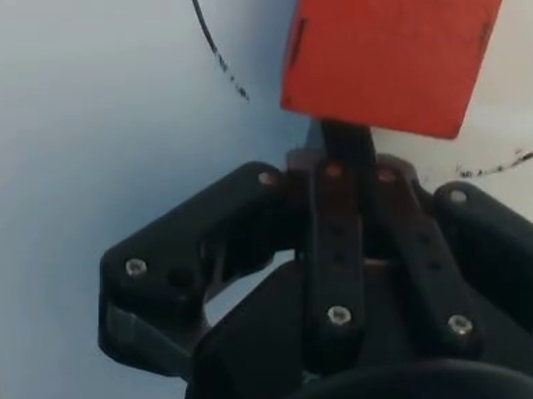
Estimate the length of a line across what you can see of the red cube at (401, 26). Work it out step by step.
Physical span ~ 4.6 cm
Endpoints: (298, 5), (487, 45)
Span in the image = sqrt((487 - 298)**2 + (45 - 5)**2) = 193 px
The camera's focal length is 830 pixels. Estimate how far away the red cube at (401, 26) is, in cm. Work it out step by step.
Distance from the camera = focal length * physical span / span in the image = 830 * 4.6 / 193 = 19.8 cm
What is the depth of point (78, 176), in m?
0.302
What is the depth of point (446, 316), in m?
0.144
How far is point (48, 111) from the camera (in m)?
0.291
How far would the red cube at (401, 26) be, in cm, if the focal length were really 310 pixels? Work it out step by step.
Distance from the camera = focal length * physical span / span in the image = 310 * 4.6 / 193 = 7.4 cm
